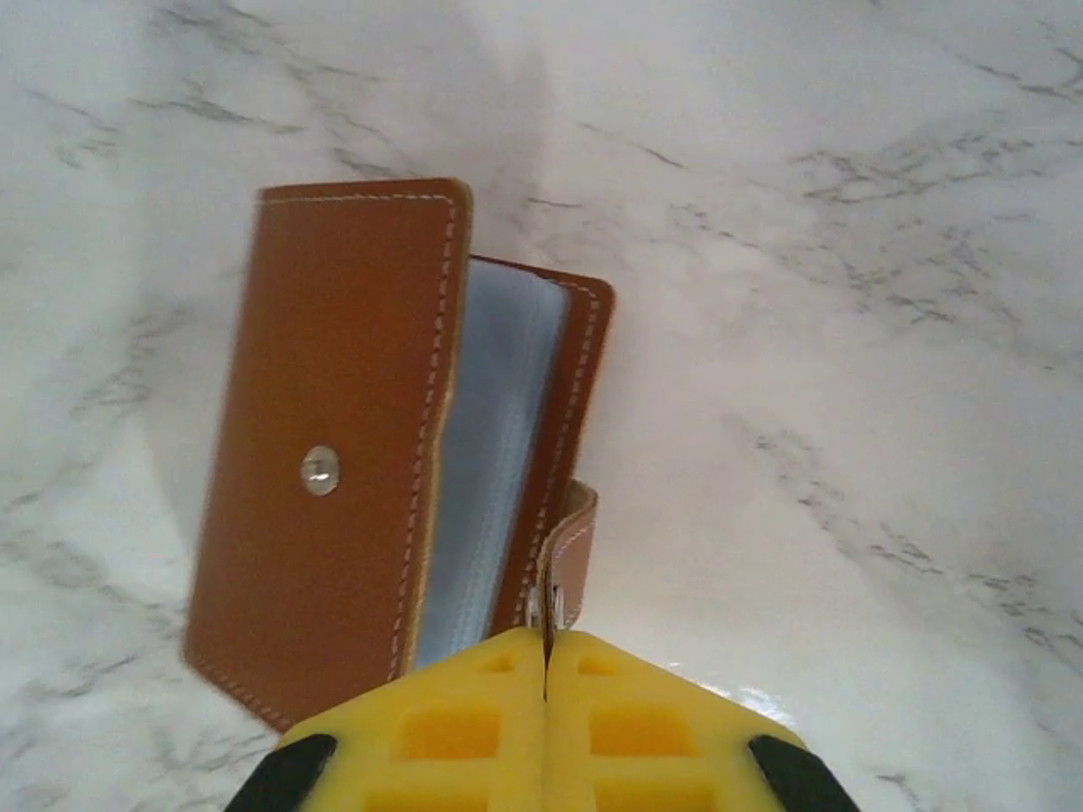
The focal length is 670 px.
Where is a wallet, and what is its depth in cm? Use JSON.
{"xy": [396, 499], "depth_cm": 10.9}
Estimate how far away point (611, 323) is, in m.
0.150
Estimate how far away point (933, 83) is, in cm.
14.0
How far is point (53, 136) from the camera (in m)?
0.171
